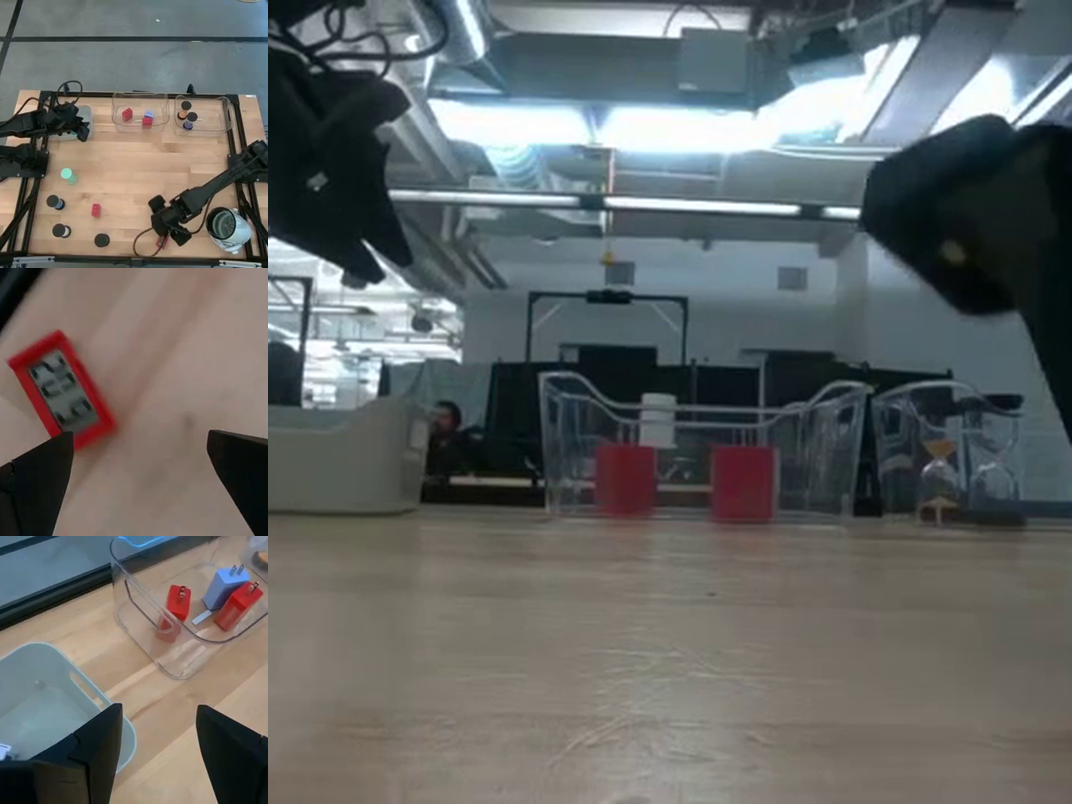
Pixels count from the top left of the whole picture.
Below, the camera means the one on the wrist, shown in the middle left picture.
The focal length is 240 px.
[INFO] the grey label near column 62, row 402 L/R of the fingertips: Left
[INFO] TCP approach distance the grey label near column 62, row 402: 2.7 centimetres
